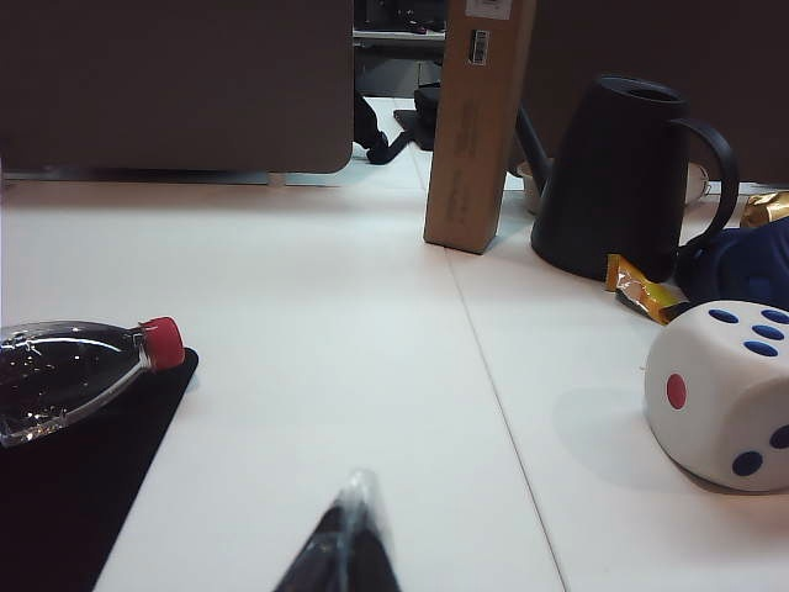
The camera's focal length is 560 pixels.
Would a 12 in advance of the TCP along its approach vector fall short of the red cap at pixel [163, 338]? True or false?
false
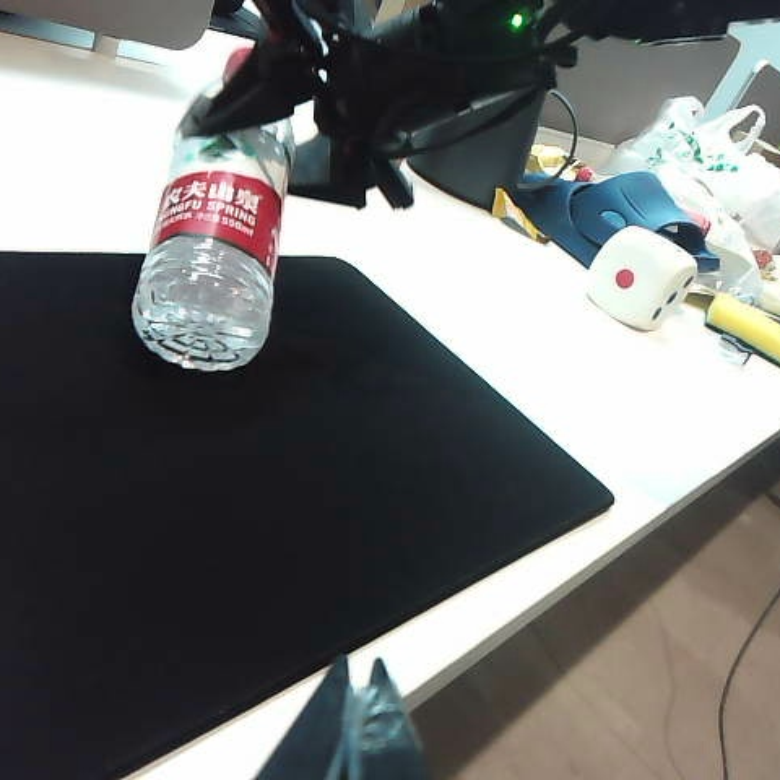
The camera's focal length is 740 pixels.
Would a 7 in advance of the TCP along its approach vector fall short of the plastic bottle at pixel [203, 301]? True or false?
true
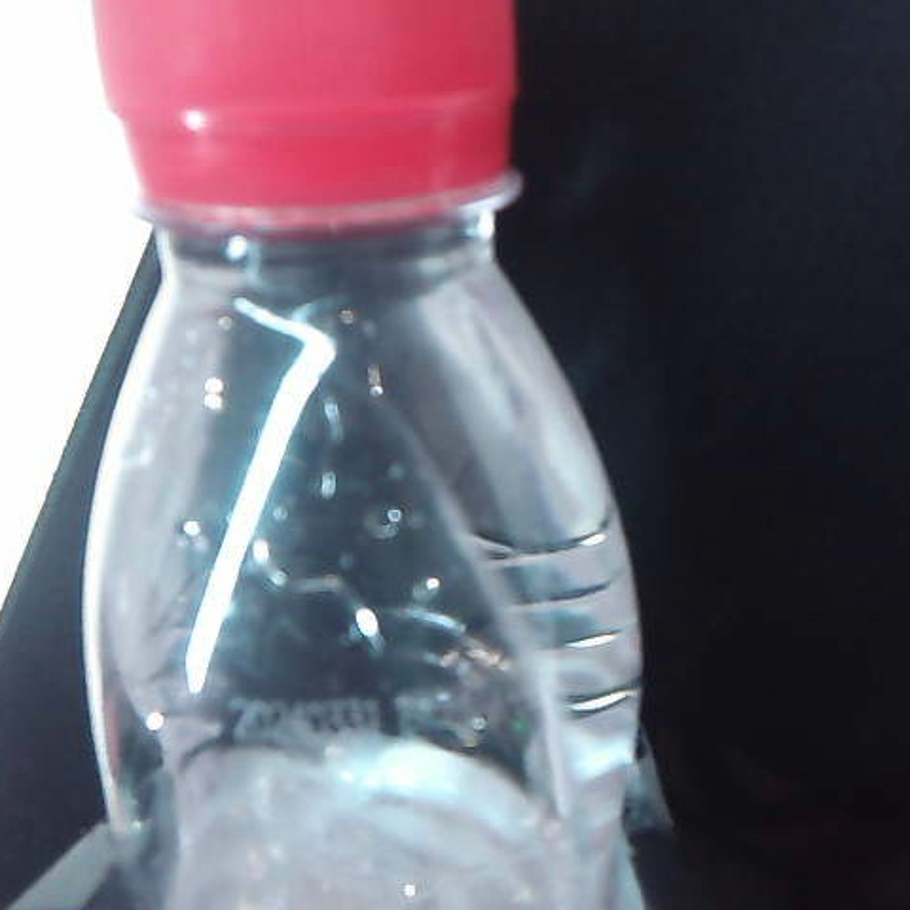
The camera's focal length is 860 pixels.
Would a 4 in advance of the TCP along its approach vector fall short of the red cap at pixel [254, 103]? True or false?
false
